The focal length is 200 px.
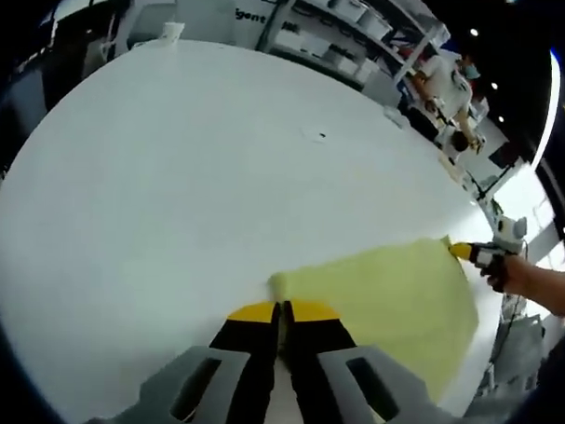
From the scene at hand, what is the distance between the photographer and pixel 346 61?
1.603 metres

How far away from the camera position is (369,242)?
0.659ft

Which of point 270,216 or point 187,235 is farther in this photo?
point 270,216

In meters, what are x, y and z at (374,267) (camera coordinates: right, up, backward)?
(0.092, -0.056, -0.178)

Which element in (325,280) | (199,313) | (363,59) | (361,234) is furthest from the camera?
(363,59)

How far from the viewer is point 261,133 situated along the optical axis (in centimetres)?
23.9

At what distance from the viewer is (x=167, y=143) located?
0.172 meters

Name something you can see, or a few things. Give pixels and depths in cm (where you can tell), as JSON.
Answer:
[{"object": "large white table", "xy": [190, 193], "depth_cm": 15.3}, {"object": "person", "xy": [446, 81]}, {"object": "pale yellow garment", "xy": [395, 300], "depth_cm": 16.2}]

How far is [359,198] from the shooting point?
24.3 centimetres

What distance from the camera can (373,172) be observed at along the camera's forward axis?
306 mm

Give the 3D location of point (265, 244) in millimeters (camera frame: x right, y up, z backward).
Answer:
(-13, -26, -155)

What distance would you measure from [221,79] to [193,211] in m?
0.300

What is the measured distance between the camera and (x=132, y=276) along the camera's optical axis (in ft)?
0.326

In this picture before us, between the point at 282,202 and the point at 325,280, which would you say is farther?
the point at 282,202

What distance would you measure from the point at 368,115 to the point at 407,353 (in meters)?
0.652

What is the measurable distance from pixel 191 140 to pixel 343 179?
0.195 metres

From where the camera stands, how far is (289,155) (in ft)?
0.772

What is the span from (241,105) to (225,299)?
0.869ft
